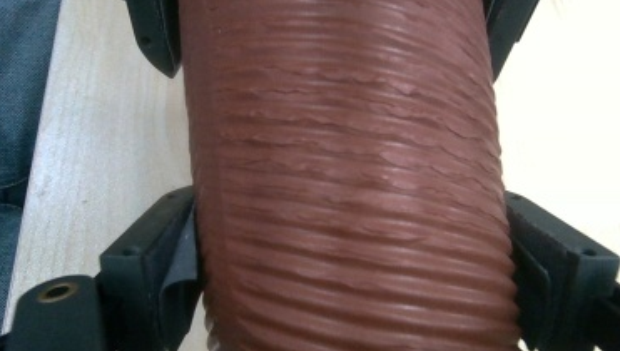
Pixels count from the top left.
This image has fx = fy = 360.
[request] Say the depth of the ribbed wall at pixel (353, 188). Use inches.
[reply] I'd estimate 2.2 in.
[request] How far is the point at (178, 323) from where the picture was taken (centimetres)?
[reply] The point at (178, 323) sits about 7.0 cm away.
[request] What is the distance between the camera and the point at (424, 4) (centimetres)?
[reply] Looks like 6.3 cm.
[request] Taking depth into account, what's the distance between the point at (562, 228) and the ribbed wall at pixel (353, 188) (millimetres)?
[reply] roughly 47 mm
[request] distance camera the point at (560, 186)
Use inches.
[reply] 7.4 in.
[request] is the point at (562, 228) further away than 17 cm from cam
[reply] Nope
